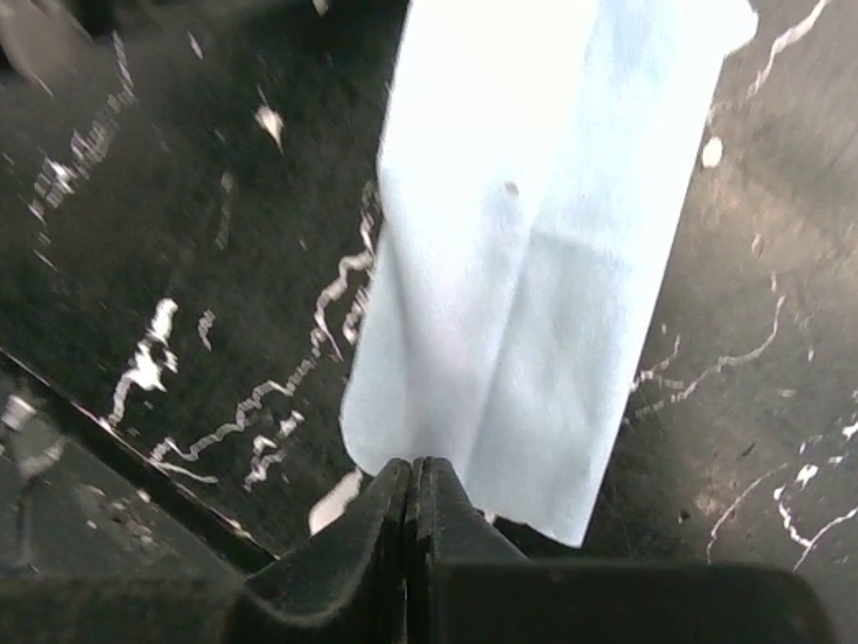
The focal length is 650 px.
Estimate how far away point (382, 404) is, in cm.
16.2
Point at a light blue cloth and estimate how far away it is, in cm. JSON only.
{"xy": [547, 114], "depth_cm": 13.7}
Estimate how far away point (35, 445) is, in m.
0.192
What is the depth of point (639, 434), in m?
0.150
